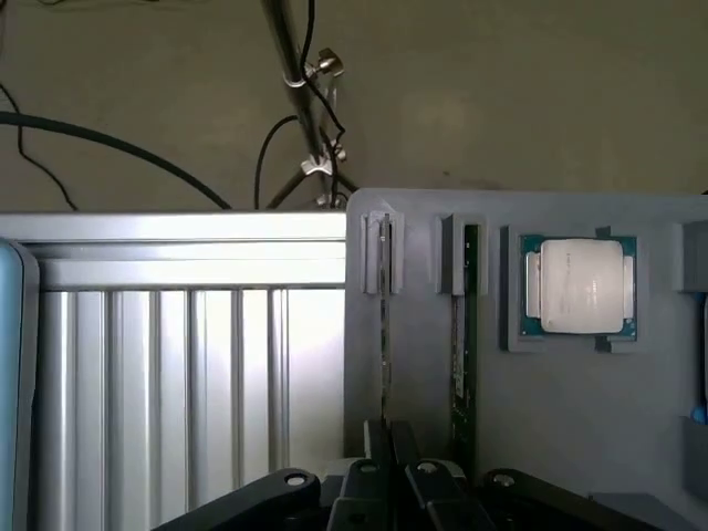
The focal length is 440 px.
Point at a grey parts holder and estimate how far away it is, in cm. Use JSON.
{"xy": [581, 417], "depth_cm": 20.7}
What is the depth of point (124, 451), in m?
0.21
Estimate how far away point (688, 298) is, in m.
0.21
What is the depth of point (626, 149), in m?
1.09
